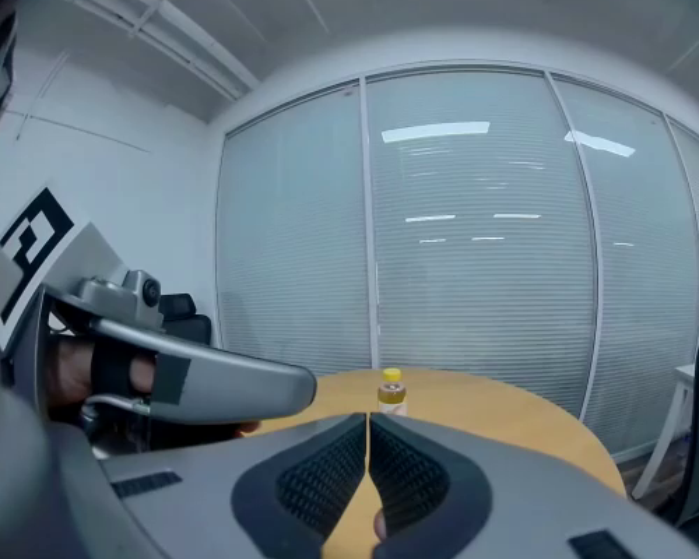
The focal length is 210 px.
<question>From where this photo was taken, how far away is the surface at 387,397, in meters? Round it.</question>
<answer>0.42 meters</answer>
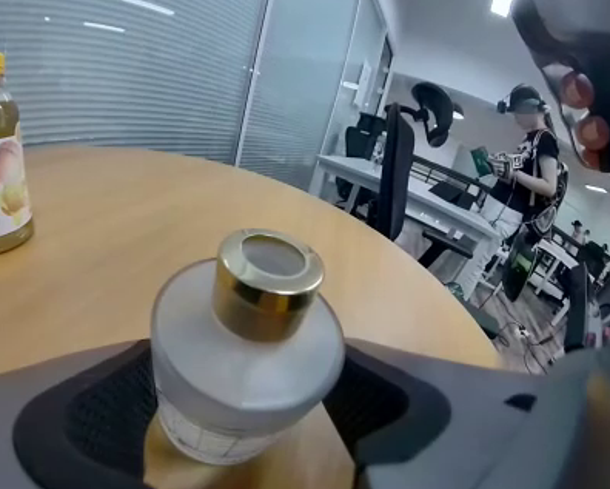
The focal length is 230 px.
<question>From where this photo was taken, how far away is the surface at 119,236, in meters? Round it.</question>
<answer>0.19 meters</answer>
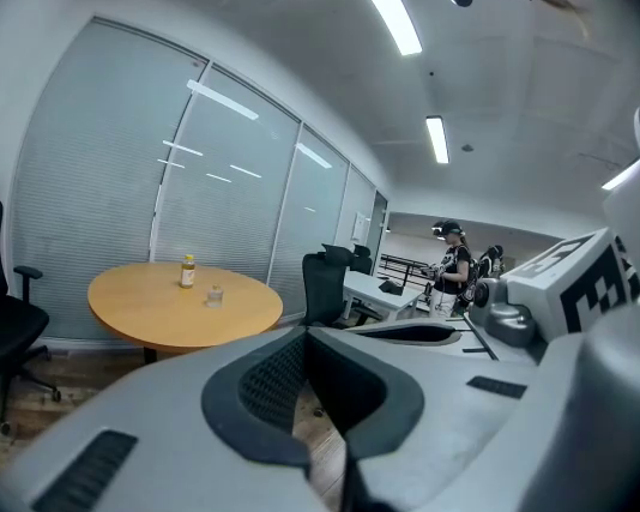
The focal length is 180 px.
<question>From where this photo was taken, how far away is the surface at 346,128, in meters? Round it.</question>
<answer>2.33 meters</answer>
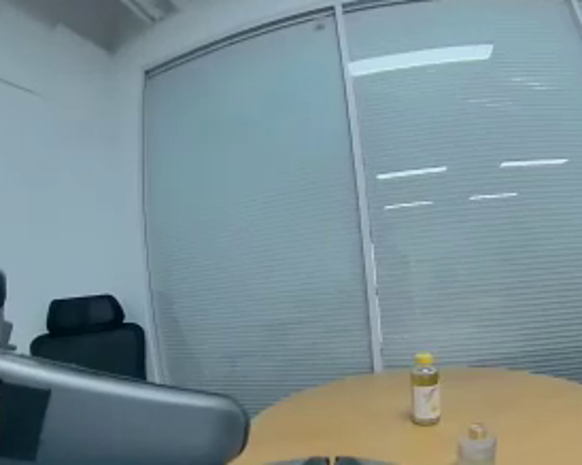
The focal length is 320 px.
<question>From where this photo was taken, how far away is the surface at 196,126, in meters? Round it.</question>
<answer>1.56 meters</answer>
